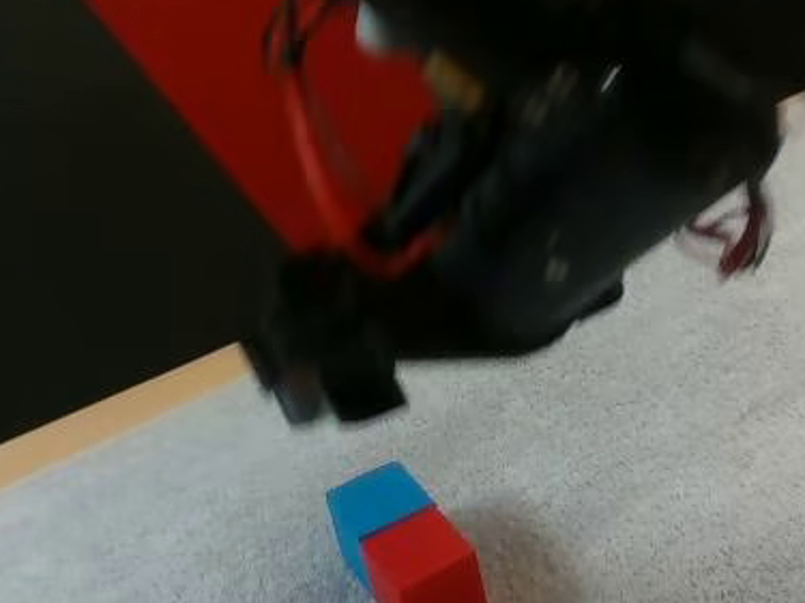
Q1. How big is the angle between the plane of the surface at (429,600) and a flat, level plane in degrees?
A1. 90

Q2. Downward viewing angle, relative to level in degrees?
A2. 32

